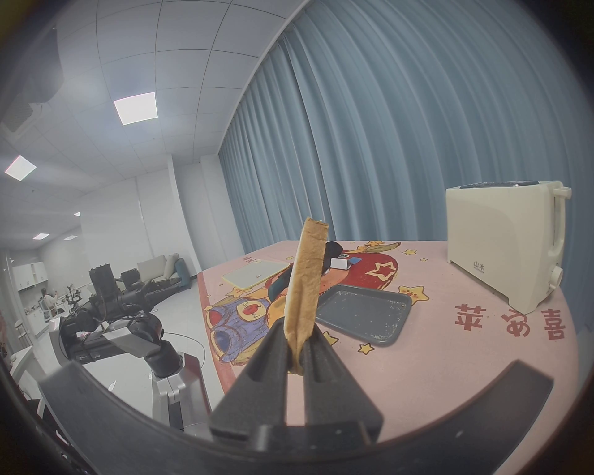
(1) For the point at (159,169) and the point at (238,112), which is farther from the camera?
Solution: the point at (159,169)
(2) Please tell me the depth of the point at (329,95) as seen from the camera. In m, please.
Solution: 0.94 m
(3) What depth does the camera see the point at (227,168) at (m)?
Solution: 3.28 m
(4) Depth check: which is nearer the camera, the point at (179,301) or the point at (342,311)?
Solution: the point at (342,311)
